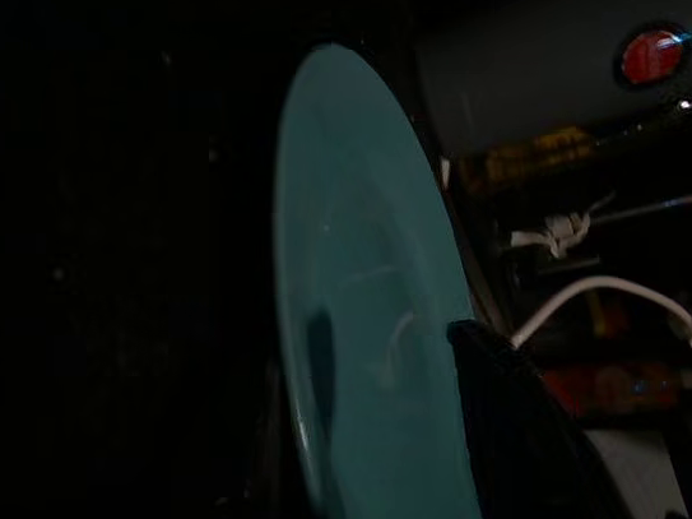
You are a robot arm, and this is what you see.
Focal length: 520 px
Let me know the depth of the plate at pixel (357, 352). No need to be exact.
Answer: 160 mm
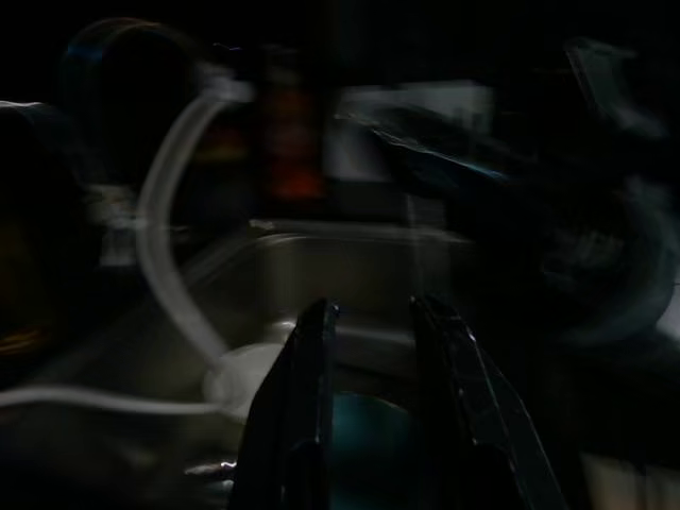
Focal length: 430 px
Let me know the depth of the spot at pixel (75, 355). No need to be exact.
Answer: 403 mm
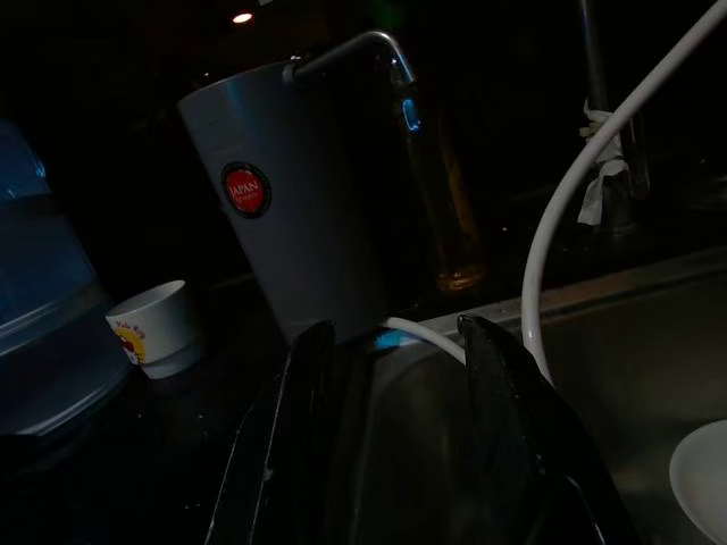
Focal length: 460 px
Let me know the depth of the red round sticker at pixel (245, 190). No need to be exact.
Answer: 378 mm
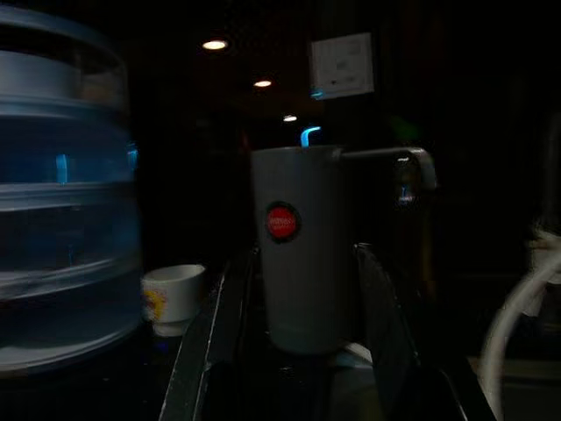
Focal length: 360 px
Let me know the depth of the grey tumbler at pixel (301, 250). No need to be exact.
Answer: 398 mm
